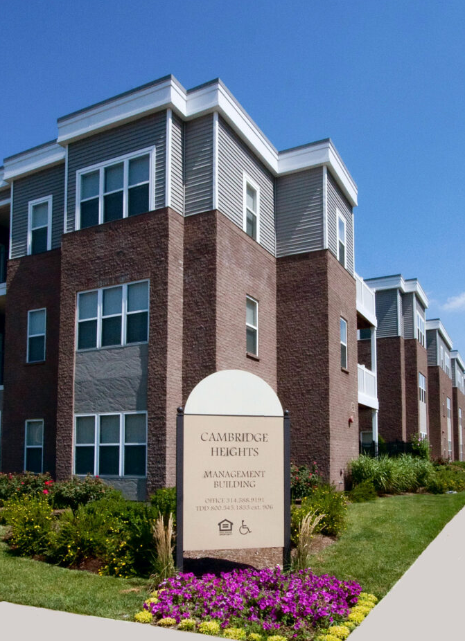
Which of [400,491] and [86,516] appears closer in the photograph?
[86,516]

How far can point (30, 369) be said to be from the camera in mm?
19145

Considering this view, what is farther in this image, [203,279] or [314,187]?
[314,187]

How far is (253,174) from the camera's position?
1920 cm

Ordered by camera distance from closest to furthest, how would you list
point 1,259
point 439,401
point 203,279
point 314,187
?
point 203,279 < point 314,187 < point 1,259 < point 439,401

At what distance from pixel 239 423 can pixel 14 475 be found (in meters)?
9.35

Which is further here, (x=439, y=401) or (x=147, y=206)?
(x=439, y=401)

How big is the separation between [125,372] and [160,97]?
6852 millimetres

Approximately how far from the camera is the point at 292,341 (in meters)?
19.5

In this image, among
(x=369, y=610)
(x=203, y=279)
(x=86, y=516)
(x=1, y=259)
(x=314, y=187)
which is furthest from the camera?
(x=1, y=259)

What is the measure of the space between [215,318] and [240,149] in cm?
521

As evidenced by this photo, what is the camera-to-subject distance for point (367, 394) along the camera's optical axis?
2402 centimetres

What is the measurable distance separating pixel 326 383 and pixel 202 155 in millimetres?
7069

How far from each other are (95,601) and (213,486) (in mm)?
2135

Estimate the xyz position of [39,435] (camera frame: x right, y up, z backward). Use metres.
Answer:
(-5.36, -3.18, -18.70)

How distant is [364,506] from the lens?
1642cm

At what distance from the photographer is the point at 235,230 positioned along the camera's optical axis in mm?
17496

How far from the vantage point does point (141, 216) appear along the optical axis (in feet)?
55.1

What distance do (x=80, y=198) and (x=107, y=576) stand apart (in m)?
11.6

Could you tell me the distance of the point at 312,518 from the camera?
438 inches

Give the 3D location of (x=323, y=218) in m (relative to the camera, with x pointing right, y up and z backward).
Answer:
(2.65, 2.98, -19.72)

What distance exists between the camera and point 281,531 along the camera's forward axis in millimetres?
9288

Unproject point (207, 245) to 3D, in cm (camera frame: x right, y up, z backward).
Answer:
(-61, 184, -1651)
